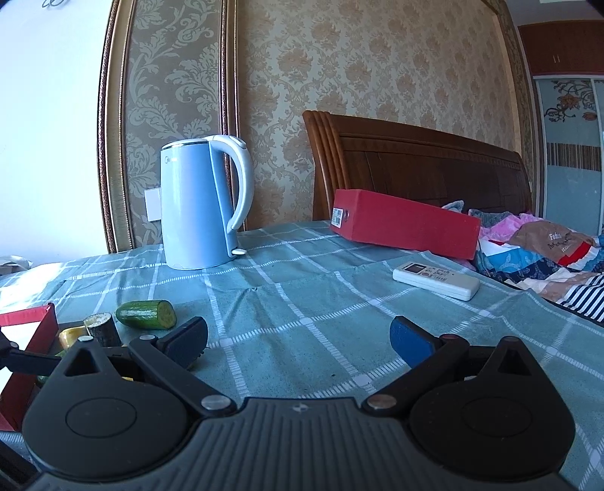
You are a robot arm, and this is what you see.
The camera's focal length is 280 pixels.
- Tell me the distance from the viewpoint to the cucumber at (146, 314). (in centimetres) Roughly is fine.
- The depth is 27 cm.
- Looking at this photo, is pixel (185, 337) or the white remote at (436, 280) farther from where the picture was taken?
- The white remote at (436, 280) sits farther back.
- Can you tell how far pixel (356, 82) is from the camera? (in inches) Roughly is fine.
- It's about 37 in away.
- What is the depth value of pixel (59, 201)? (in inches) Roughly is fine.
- That's 23 in.
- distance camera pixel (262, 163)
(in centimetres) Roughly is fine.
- Looks like 86 cm.
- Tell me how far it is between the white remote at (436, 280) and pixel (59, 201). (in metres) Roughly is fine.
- About 0.93 m apart.
